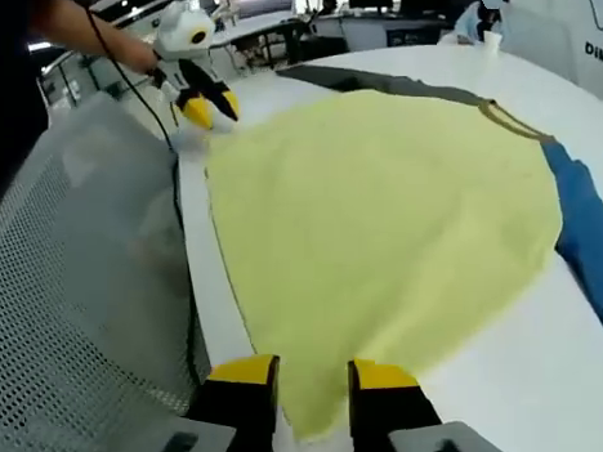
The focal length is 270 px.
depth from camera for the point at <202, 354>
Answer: It's 16.8 centimeters away.
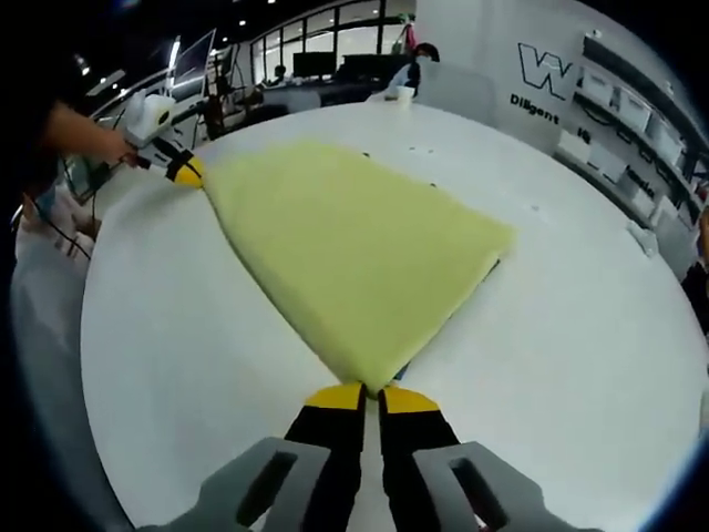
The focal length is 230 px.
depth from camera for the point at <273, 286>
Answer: It's 15.6 centimeters away.
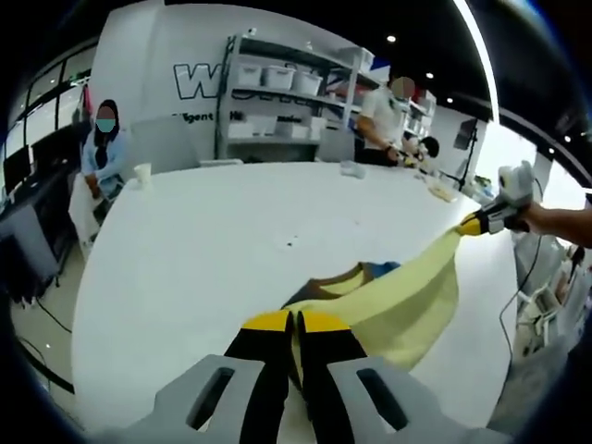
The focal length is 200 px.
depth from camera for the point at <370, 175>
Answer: It's 107.3 centimeters away.
